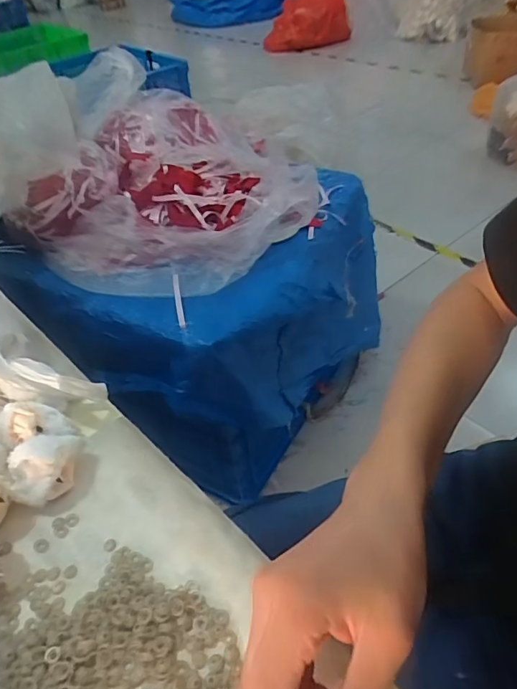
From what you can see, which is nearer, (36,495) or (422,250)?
(36,495)

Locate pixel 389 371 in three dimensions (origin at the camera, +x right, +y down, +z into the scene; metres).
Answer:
(0.382, 0.077, 1.379)

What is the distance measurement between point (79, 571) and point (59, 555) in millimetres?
21

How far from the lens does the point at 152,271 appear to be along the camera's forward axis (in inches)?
34.24

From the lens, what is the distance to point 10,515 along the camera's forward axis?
35.9cm

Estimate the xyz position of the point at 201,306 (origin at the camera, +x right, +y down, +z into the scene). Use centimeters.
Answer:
(-9.6, -6.4, 79.0)

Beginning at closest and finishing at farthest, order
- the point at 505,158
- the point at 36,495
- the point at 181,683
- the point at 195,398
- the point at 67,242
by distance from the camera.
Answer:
the point at 181,683, the point at 36,495, the point at 195,398, the point at 67,242, the point at 505,158

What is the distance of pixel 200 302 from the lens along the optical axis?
0.798 m

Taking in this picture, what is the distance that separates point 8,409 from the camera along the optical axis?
37.8cm

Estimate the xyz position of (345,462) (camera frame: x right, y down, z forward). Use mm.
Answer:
(217, 293, 1171)

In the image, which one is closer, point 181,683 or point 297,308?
point 181,683

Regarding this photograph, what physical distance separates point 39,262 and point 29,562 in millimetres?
705

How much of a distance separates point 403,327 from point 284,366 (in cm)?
66.3

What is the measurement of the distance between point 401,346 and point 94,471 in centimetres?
119.4

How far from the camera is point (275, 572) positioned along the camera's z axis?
0.230 metres

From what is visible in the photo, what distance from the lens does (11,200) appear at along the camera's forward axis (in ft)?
2.765

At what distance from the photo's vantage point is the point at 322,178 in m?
1.076

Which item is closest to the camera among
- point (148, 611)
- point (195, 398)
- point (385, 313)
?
point (148, 611)

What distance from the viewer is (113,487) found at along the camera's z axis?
1.222ft

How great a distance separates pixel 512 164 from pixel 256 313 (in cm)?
190.2

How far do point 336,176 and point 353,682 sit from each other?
1.043 m

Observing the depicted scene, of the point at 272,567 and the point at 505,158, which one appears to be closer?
the point at 272,567

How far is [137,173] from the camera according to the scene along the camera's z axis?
1.032 metres
